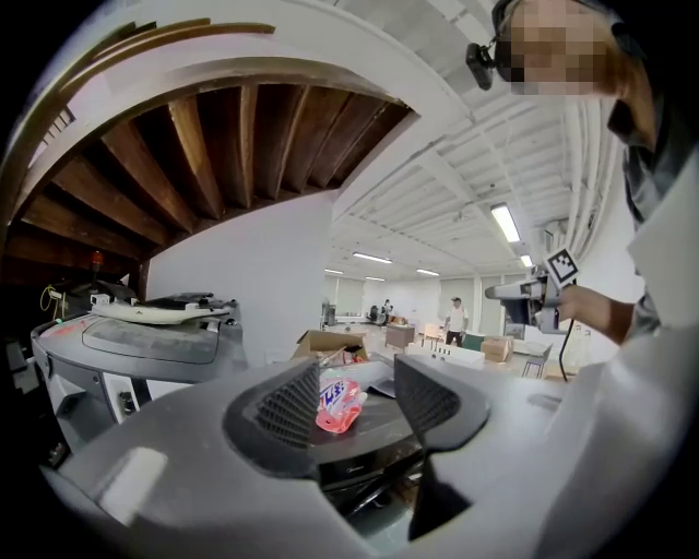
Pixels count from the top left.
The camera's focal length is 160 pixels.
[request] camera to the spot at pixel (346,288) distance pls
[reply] 603 cm or so.
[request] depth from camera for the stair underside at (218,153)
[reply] Its depth is about 63 cm.
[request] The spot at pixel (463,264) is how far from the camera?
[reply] That's 436 cm.
